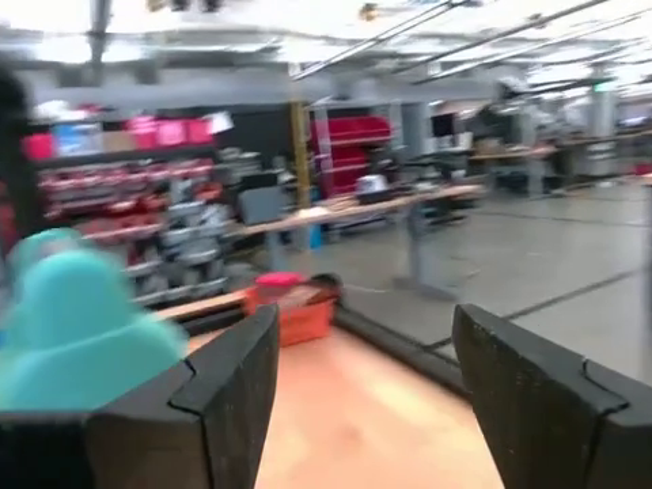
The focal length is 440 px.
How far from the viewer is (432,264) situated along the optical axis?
348.6 cm

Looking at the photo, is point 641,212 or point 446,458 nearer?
point 446,458

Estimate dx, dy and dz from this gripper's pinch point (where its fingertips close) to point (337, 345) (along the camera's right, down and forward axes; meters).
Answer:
(0.007, 0.125, 0.516)

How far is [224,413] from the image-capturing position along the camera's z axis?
2.61 inches

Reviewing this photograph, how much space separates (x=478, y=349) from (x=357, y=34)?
219.01 inches

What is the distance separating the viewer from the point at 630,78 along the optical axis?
15.818ft

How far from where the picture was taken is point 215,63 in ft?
16.05

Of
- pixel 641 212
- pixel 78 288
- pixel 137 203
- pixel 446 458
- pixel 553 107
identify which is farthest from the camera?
pixel 553 107

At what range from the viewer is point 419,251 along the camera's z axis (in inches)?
130.28

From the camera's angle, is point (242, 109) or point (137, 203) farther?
point (242, 109)

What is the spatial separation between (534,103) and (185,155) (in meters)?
4.51

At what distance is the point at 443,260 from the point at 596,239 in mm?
1542

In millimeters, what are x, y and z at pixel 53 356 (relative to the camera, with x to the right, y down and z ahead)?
(-130, 53, 207)

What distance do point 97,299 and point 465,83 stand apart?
5.84 meters

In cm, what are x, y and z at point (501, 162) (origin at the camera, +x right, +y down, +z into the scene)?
(219.2, -102.3, 548.2)

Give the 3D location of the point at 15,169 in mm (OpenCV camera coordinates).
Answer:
(-404, -98, 565)

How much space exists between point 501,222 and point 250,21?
3.62 metres

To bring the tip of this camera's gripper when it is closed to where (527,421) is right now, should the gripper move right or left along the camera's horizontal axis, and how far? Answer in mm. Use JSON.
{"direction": "right", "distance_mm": 25}

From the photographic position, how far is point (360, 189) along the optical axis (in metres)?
2.98

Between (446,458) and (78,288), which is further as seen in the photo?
(446,458)

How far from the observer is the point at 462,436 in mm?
402

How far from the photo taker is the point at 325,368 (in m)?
0.56

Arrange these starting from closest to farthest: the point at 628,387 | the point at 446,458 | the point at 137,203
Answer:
1. the point at 628,387
2. the point at 446,458
3. the point at 137,203

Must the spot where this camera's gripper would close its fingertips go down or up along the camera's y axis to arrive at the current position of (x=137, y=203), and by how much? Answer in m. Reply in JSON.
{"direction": "up", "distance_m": 0.225}

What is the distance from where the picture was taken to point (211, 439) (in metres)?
0.06

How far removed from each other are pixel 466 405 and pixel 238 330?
421mm

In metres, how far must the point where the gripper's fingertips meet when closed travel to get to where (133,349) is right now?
0.16
